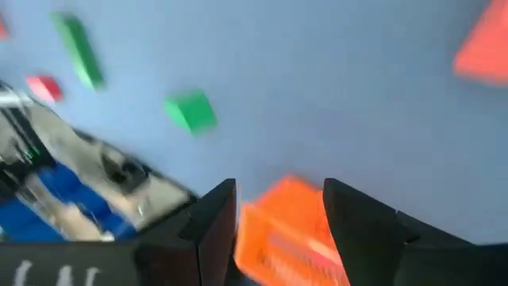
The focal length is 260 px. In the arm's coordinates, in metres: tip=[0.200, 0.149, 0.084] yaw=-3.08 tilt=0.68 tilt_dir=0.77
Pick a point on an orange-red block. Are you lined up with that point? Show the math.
Orange-red block: at (480, 63)
Where the gripper would land, going straight down: (343, 91)
Gap right in the image ≈ 0.054 m
Gap up in the image ≈ 0.037 m
Image right, in the arm's axes = (cos(yaw), sin(yaw)) = (cos(-3.08), sin(-3.08)) = (-0.998, -0.062)
Image up, in the arm's axes = (-sin(yaw), cos(yaw)) = (0.062, -0.998)
Move = gap right * image right + gap up * image up = 0.054 * (-0.998, -0.062) + 0.037 * (0.062, -0.998) = (-0.052, -0.040) m
Goal = tip + move = (0.200, 0.149) + (-0.052, -0.040) = (0.148, 0.109) m
Distance to move = sqrt((-0.052)^2 + (-0.040)^2) = 0.066 m
Lined up (within 0.02 m)? 0.066 >= 0.02, so no
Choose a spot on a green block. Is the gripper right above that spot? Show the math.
Green block: at (69, 27)
Where the gripper would land, going straight down: (343, 91)
Gap right in the image ≈ -0.280 m
Gap up in the image ≈ -0.008 m, after correcting for the viewing angle (in raw pixels, the point is above the landing spot)
Image right, in the arm's axes = (cos(yaw), sin(yaw)) = (cos(-3.08), sin(-3.08)) = (-0.998, -0.062)
Image up, in the arm's axes = (-sin(yaw), cos(yaw)) = (0.062, -0.998)
Move = gap right * image right + gap up * image up = -0.280 * (-0.998, -0.062) + (-0.008) * (0.062, -0.998) = (0.279, 0.025) m
Goal = tip + move = (0.200, 0.149) + (0.279, 0.025) = (0.479, 0.174) m
Distance to move = sqrt(0.279^2 + 0.025^2) = 0.280 m
Lined up (within 0.02 m)? 0.280 >= 0.02, so no
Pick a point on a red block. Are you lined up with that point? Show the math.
Red block: at (43, 84)
Where the gripper would land, going straight down: (343, 91)
Gap right in the image ≈ -0.429 m
Gap up in the image ≈ -0.116 m, after correcting for the viewing angle (in raw pixels, the point is above the landing spot)
Image right, in the arm's axes = (cos(yaw), sin(yaw)) = (cos(-3.08), sin(-3.08)) = (-0.998, -0.062)
Image up, in the arm's axes = (-sin(yaw), cos(yaw)) = (0.062, -0.998)
Move = gap right * image right + gap up * image up = -0.429 * (-0.998, -0.062) + (-0.116) * (0.062, -0.998) = (0.421, 0.142) m
Goal = tip + move = (0.200, 0.149) + (0.421, 0.142) = (0.621, 0.291) m
Distance to move = sqrt(0.421^2 + 0.142^2) = 0.444 m
Lined up (within 0.02 m)? 0.444 >= 0.02, so no
